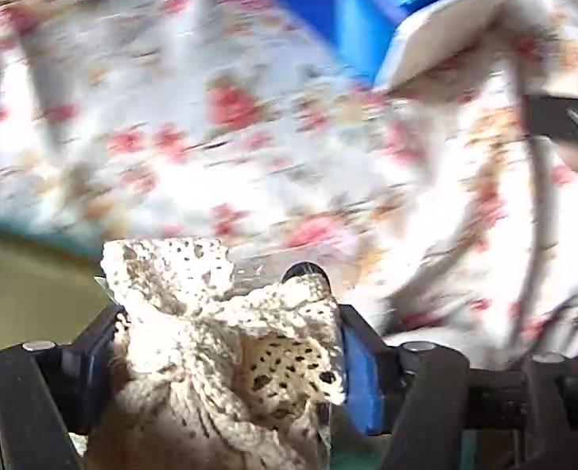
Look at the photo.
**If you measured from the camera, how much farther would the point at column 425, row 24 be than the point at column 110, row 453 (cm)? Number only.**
13.9

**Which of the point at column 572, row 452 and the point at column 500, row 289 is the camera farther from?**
point at column 500, row 289

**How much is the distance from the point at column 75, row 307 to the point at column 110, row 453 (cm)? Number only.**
16.7

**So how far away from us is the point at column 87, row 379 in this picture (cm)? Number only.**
10.8

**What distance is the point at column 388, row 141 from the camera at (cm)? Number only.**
27.7

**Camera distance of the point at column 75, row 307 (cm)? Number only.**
26.6

